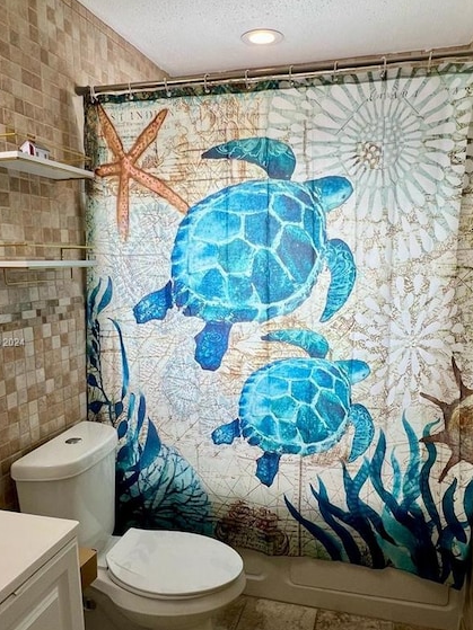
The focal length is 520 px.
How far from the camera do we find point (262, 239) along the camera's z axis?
6.19 feet

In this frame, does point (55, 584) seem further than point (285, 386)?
No

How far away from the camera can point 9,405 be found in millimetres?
1683

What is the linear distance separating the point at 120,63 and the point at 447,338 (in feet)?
5.85

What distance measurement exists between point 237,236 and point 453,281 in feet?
2.50

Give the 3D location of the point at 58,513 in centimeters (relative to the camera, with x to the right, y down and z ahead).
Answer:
(-58, 65, 167)

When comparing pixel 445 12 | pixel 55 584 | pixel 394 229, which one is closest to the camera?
pixel 55 584

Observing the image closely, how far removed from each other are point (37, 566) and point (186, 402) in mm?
1015

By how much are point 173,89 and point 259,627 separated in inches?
82.1

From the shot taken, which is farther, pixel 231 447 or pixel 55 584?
pixel 231 447

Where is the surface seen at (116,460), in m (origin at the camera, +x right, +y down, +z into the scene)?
(-0.50, 0.61, 2.15)

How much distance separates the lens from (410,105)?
5.73 ft

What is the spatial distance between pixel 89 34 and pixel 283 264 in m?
1.20

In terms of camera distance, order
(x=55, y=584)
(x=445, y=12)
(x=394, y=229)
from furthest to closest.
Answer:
(x=445, y=12) → (x=394, y=229) → (x=55, y=584)

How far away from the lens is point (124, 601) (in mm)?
1605

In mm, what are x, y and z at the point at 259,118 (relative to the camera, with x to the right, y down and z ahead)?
(80, -690, 1879)

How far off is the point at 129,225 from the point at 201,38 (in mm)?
963

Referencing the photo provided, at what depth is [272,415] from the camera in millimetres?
1969

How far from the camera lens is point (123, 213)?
202 cm

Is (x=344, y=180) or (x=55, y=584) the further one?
(x=344, y=180)

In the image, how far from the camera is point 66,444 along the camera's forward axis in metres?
1.79

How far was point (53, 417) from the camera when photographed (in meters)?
1.91

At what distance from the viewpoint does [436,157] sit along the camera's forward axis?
68.3 inches
